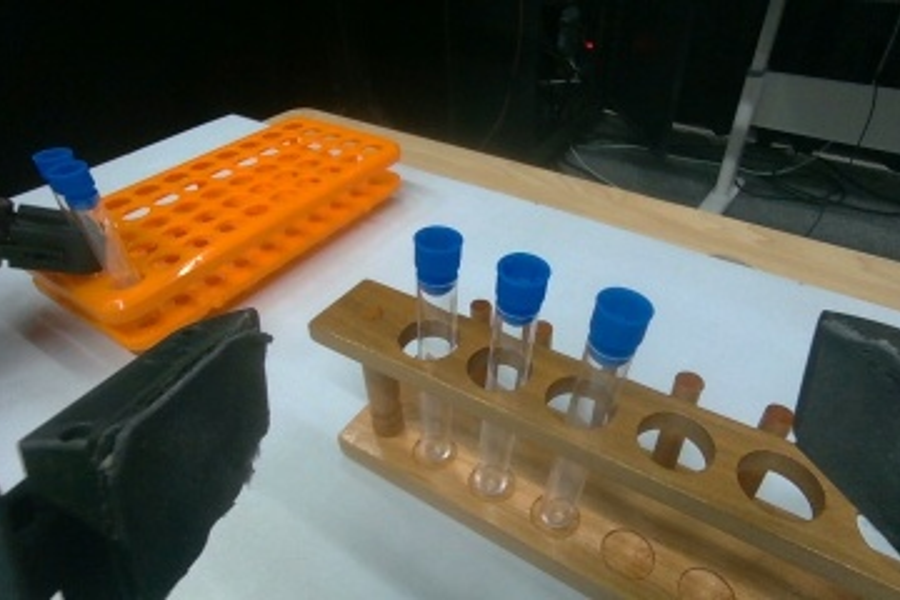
Can I get the width of the blue screw cap located at (441, 241)?
(A) 2.5 cm
(B) 7.8 cm
(C) 4.4 cm
(D) 1.4 cm
Answer:
D
Length of the blue screw cap located at (441, 241) (longest side)?
Answer:
2.1 cm
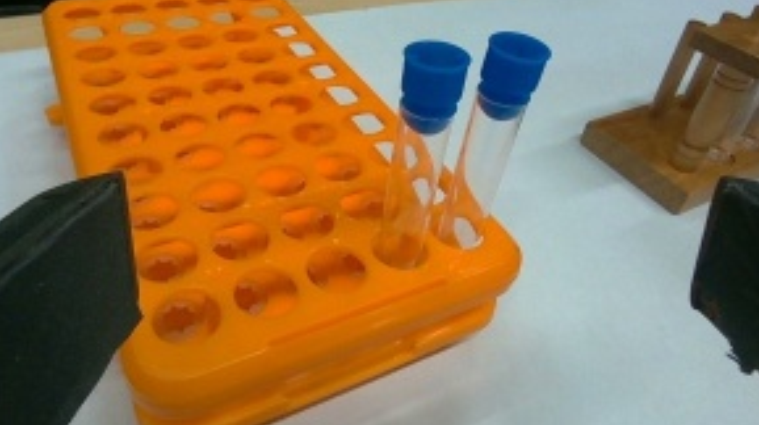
Can I get the width of the blue cap located at (434, 61)?
Answer:
1.4 cm
Length of the blue cap located at (434, 61) (longest side)?
(A) 0.6 cm
(B) 1.2 cm
(C) 2.2 cm
Answer:
C
